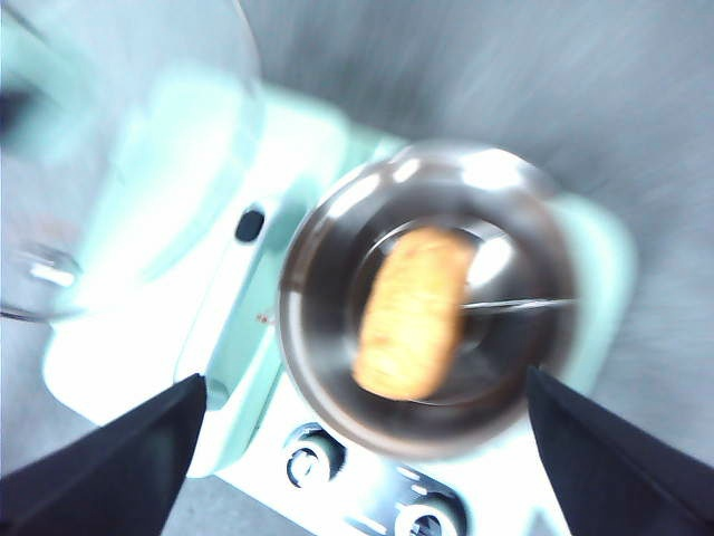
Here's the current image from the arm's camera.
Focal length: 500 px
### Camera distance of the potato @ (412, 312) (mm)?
About 254 millimetres from the camera.

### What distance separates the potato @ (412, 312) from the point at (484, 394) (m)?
It comes to 0.058 metres.

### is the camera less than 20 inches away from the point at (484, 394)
yes

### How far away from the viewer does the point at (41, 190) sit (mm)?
Looks like 484 millimetres.

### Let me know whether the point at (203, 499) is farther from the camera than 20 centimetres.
yes

